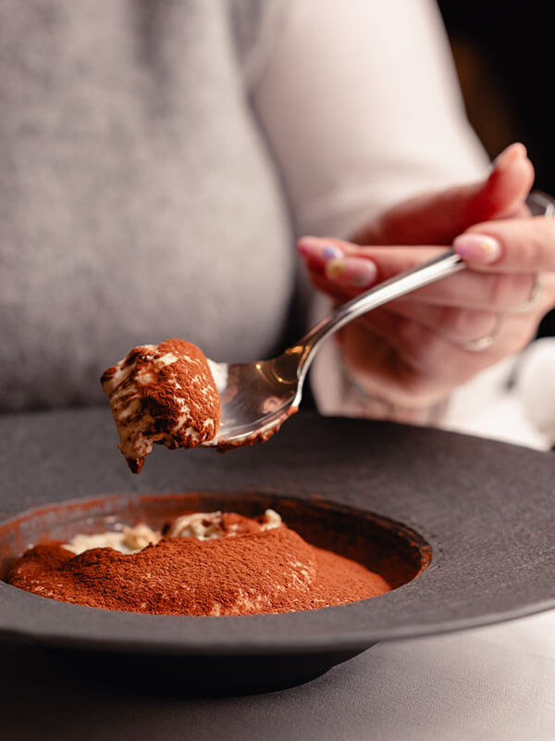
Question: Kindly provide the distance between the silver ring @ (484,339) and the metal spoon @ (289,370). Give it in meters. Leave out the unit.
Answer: 0.120

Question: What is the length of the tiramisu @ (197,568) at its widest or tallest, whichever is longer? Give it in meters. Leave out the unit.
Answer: 0.106

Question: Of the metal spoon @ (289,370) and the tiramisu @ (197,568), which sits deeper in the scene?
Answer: metal spoon

